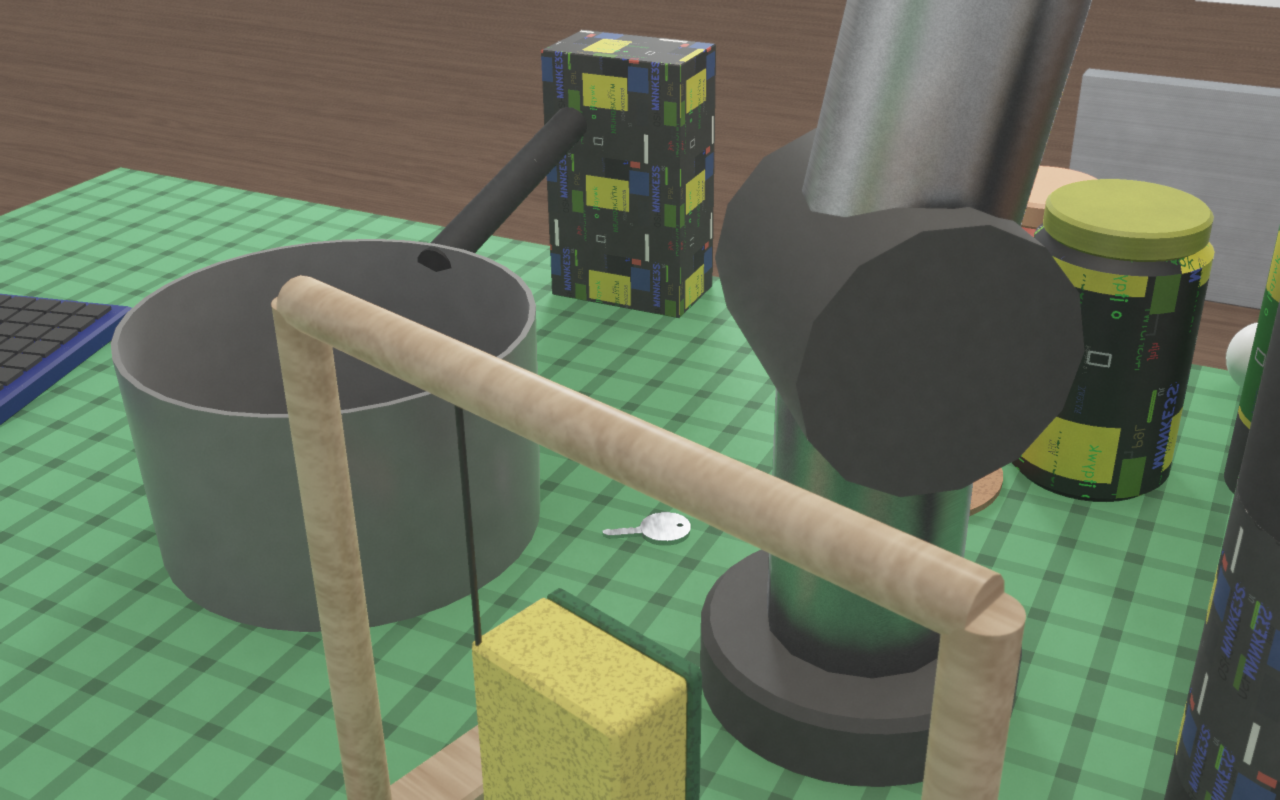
Input: I'm checking: the jar at pixel 1128,334 further than 1600 mm from the camera? True or false?
Output: false
Input: what is distance of the box at pixel 633,170 to the camera
Output: 890 mm
Input: Is the pot at pixel 392,447 or is the key at pixel 656,529 the farther one from the camera?
Output: the key
Input: Given the spot at pixel 231,690 and the spot at pixel 216,226, return the one farther from the camera.
Output: the spot at pixel 216,226
Input: How far away from the viewer does the spot at pixel 996,779 sit?
Output: 286 mm
